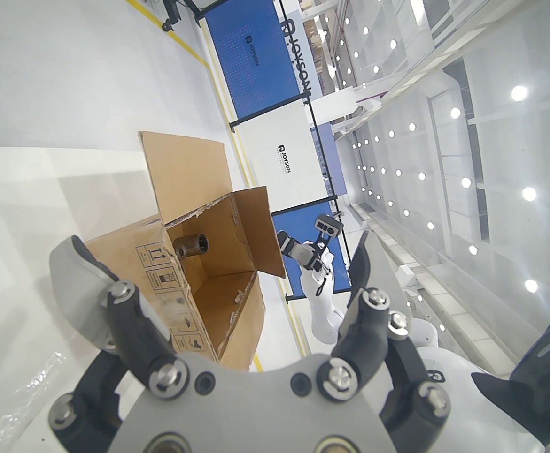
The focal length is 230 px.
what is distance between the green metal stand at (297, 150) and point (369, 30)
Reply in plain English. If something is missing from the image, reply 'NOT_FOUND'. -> NOT_FOUND
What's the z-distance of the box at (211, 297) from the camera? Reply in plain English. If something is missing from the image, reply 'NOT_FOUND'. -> The camera is separated from the box at (211, 297) by 0.53 m.
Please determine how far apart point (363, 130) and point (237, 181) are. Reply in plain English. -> The 3D distance between point (363, 130) and point (237, 181) comes to 5.51 m.
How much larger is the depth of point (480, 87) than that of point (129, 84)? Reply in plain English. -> Along the optical axis, point (480, 87) is offset behind point (129, 84) by 2.43 m.
